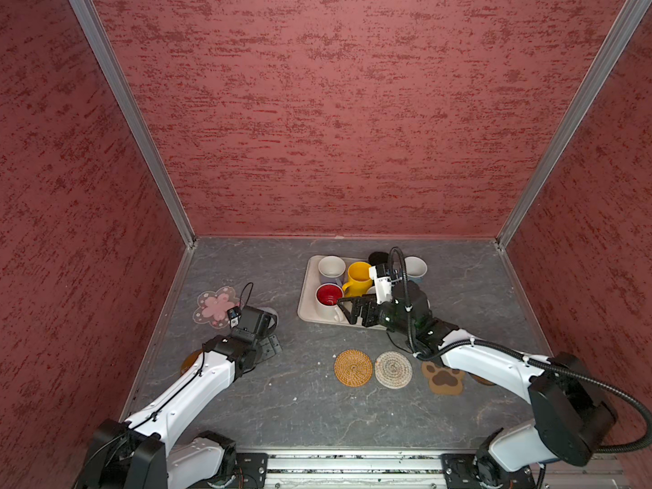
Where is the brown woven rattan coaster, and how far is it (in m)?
(353, 368), 0.918 m
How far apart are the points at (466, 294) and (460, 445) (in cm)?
46.4
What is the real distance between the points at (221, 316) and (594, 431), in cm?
91.3
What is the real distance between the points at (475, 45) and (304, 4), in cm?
40.3
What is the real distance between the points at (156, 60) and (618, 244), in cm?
119.7
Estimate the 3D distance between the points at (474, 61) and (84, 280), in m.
1.06
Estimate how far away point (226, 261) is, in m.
1.18
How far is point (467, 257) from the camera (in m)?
1.19
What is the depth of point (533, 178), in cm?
104.4
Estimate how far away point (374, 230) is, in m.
1.25
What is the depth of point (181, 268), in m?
1.21
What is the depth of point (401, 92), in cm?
85.1
